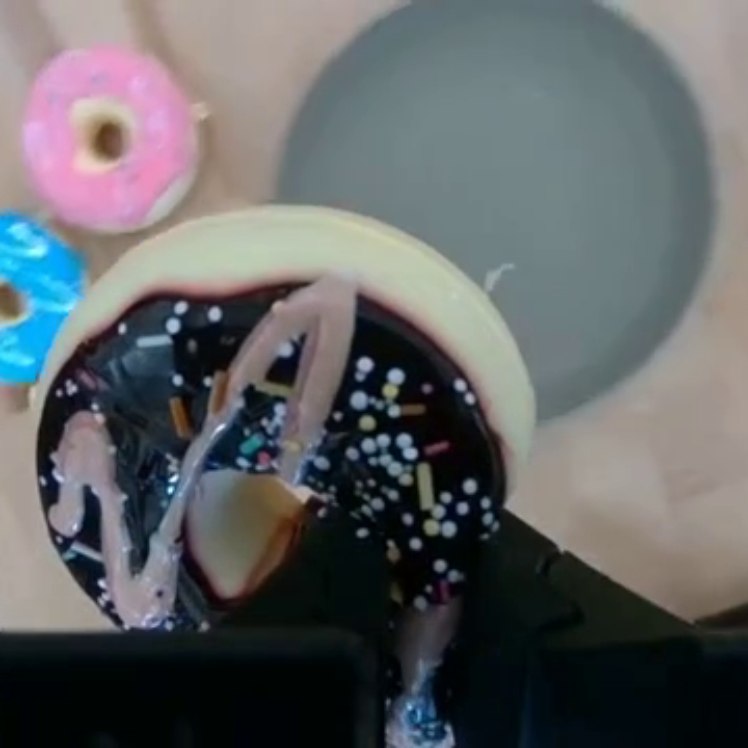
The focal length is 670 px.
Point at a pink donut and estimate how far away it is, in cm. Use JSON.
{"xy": [111, 144], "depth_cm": 31.2}
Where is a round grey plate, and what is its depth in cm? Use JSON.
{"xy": [497, 127], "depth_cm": 31.4}
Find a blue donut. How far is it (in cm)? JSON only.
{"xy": [5, 273], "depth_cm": 32.2}
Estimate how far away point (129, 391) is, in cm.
9.0
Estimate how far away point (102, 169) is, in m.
0.308
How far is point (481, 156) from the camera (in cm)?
31.8
